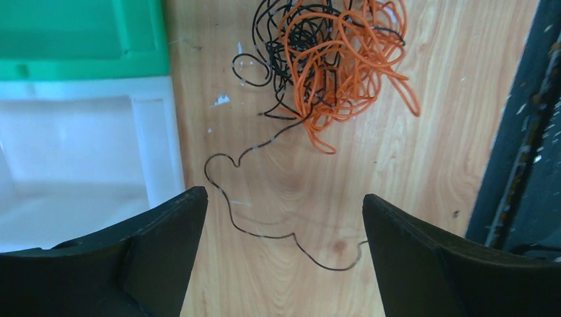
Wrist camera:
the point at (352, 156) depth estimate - 243 millimeters.
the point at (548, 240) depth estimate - 264 millimeters.
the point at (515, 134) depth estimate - 237 millimeters.
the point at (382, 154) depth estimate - 242 millimeters.
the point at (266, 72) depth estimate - 222 millimeters.
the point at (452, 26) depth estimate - 206 millimeters.
